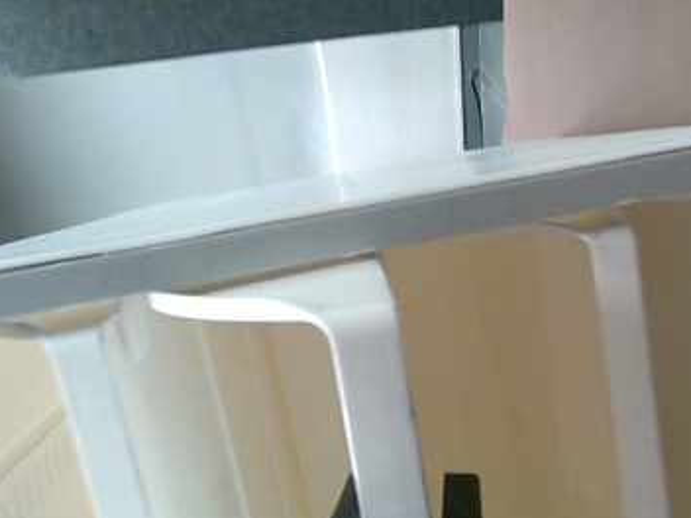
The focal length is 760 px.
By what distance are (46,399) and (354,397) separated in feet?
0.63

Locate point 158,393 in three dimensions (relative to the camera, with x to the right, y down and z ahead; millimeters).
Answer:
(-49, 36, 210)

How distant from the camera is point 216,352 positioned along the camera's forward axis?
0.820ft

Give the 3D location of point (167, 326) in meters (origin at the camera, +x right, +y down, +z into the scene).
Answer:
(-0.048, 0.019, 0.219)

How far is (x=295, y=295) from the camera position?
6.50 inches

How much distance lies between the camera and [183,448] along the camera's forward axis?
0.22 meters

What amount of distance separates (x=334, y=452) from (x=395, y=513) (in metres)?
0.13

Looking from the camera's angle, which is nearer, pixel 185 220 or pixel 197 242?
pixel 197 242

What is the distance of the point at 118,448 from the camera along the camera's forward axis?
0.631ft

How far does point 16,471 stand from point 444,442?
147mm

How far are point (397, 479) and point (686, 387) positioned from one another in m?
0.15

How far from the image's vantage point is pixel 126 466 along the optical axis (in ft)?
0.63

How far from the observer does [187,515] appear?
215 millimetres

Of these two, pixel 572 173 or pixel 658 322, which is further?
pixel 658 322

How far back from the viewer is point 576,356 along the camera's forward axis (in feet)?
0.69

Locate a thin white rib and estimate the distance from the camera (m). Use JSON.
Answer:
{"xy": [385, 389], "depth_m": 0.144}

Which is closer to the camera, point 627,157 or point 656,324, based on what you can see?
point 627,157

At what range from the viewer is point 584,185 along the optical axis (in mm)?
180
